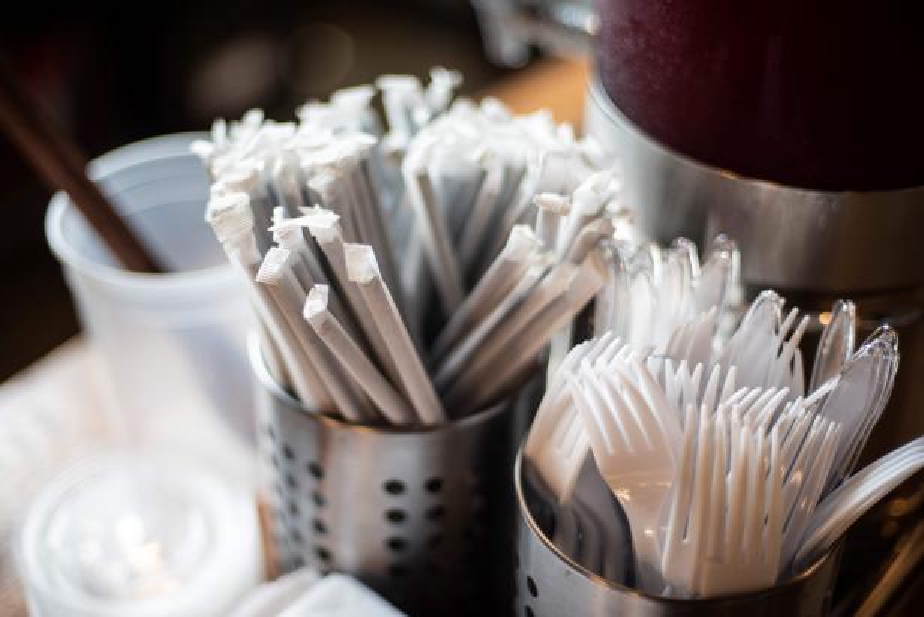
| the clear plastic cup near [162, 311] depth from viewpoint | 678 mm |
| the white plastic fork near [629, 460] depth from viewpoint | 500 mm |
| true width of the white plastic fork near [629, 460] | 23 mm |
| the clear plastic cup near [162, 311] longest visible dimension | 145 mm |
